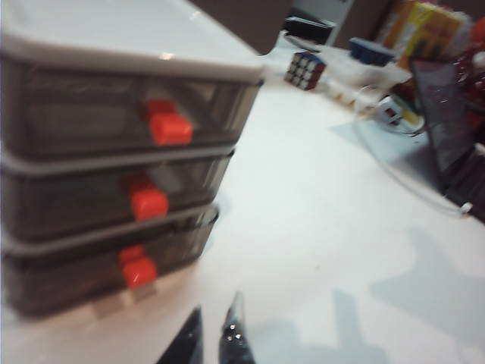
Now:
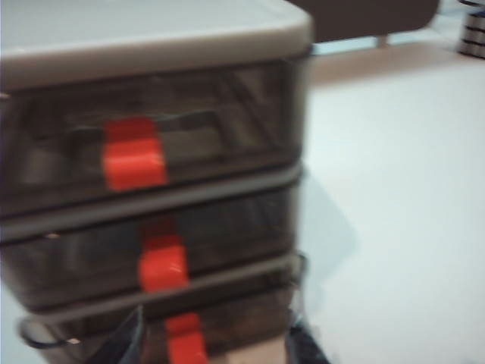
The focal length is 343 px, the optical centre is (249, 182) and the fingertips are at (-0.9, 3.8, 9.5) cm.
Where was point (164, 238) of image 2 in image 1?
[147, 185]
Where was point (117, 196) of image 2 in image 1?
[124, 151]
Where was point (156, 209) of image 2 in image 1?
[148, 163]
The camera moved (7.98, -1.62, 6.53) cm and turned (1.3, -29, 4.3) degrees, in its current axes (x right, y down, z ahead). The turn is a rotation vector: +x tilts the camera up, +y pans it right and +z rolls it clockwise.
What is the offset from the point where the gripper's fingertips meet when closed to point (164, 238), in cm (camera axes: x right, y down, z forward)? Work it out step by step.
Same point in image 1: (147, 185)
Lens distortion: small
Corrected for the turn = (147, 185) rotated by (-1.3, 29, -4.3) degrees = (325, 194)
Shift in x = 325 - 164 = 161 px
Pixels from centre = 325 - 249 = 76 px
Depth = (focal length × move right - pixels from centre × move ahead) / shift = (343 × 7.98 - 76 × 6.53) / 161 = (2737.14 - 496.28) / 161 = 2240.86 / 161 = 13.9 cm
Right of the camera = (x - centre x) × depth / focal length = (164 - 249) × 13.9 / 343 = -3.4 cm
Down from the camera = (y - centre y) × depth / focal length = (238 - 182) × 13.9 / 343 = 2.3 cm
From the fingertips = (right, down, depth) - fingertips = (-3.4, 2.3, 13.9) - (-0.9, 3.8, 9.5) = (-2.5, -1.5, 4.4) cm
Between the fingers? no
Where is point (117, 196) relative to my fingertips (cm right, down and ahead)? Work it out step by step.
Same point in image 1: (124, 151)
Lens distortion: small
Corrected for the turn = (124, 151) rotated by (-1.3, 29, -4.3) degrees = (302, 163)
Shift in x = 302 - 117 = 185 px
Pixels from centre = 302 - 249 = 53 px
Depth = (focal length × move right - pixels from centre × move ahead) / shift = (343 × 7.98 - 53 × 6.53) / 185 = (2737.14 - 346.09) / 185 = 2391.05 / 185 = 12.9 cm
Right of the camera = (x - centre x) × depth / focal length = (117 - 249) × 12.9 / 343 = -5.0 cm
Down from the camera = (y - centre y) × depth / focal length = (196 - 182) × 12.9 / 343 = 0.5 cm
From the fingertips = (right, down, depth) - fingertips = (-5.0, 0.5, 12.9) - (-0.9, 3.8, 9.5) = (-4.1, -3.3, 3.4) cm
Between the fingers? no
